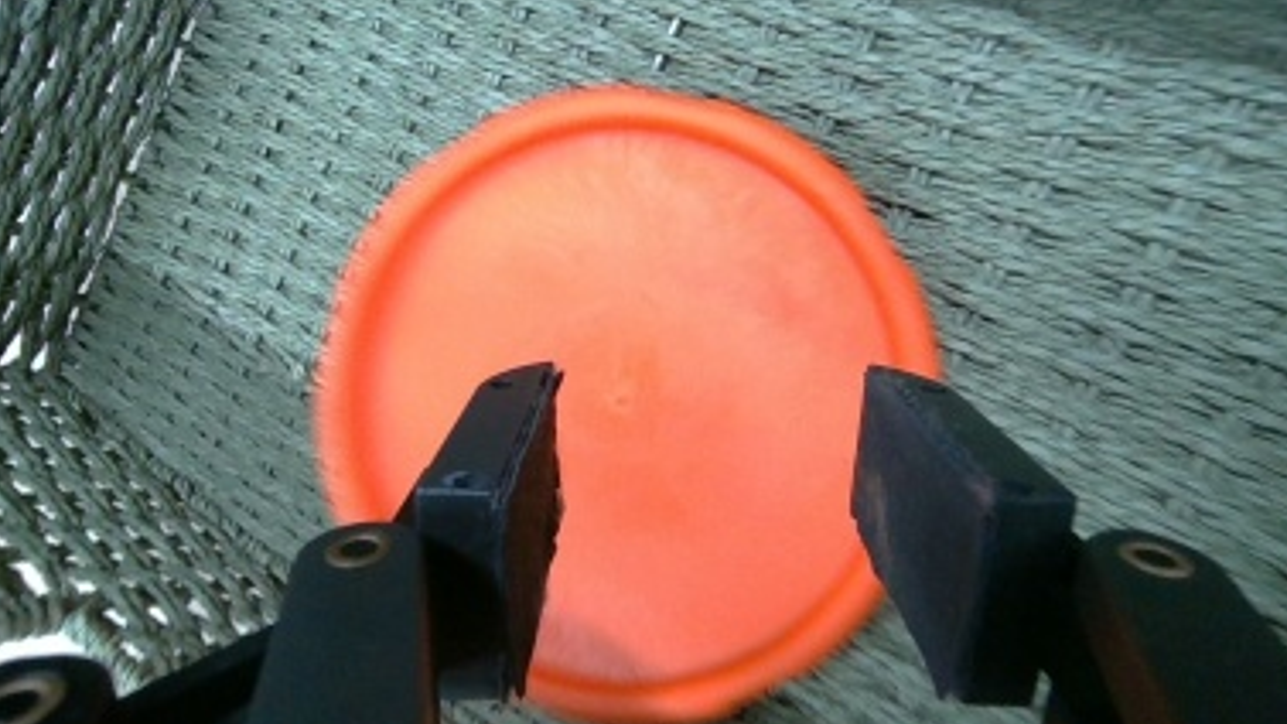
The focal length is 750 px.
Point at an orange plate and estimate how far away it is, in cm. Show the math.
Location: (633, 237)
Edge pixels: (413, 181), (871, 607)
Apparent span = sqrt((871 - 413)^2 + (607 - 181)^2) = 625 px
Physical span: about 15.4 cm
Distance = focal length * physical span / apparent span = 750 * 15.4 / 625 = 18.5 cm
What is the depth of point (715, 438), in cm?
17.5
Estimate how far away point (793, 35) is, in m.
0.19
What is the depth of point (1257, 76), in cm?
14.9
